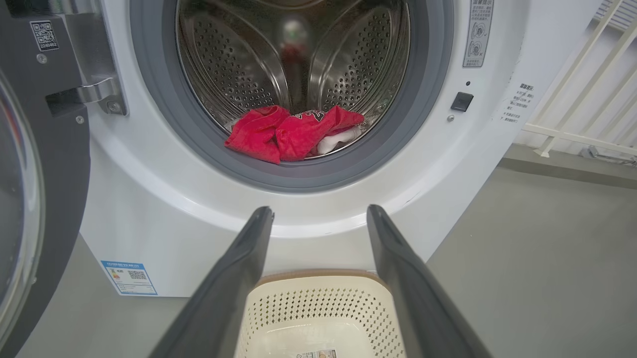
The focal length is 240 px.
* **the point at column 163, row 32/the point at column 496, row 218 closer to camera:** the point at column 163, row 32
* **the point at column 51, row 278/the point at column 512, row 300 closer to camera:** the point at column 51, row 278
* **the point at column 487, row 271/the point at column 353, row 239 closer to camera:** the point at column 353, row 239
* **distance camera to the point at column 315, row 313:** 18.9 in
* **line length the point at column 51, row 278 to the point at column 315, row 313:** 16.1 in
